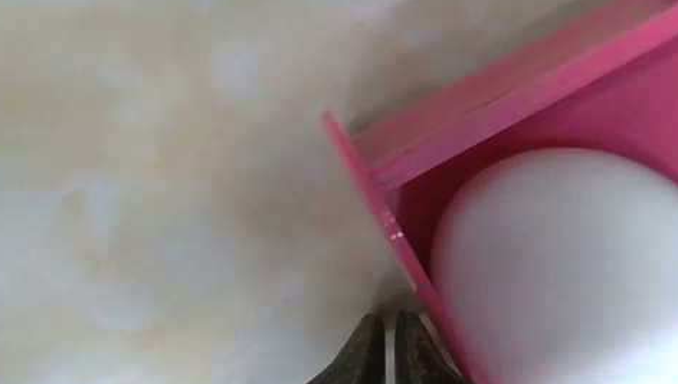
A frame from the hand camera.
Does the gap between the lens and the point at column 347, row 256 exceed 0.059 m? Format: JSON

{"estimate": true}

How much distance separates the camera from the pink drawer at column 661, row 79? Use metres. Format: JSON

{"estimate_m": 0.13}

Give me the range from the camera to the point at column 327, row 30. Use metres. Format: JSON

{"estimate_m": 0.12}

